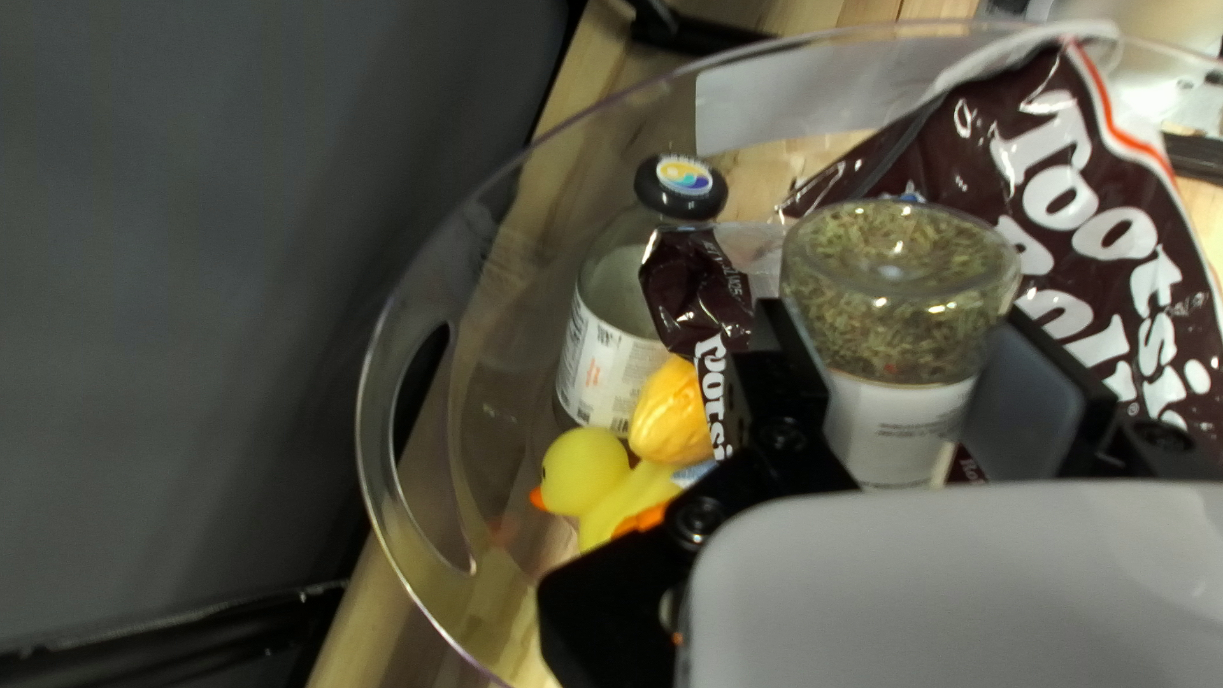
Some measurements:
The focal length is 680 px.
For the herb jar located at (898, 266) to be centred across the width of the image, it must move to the left.
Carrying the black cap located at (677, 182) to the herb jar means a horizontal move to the right in the frame.
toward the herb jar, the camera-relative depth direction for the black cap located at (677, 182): closer
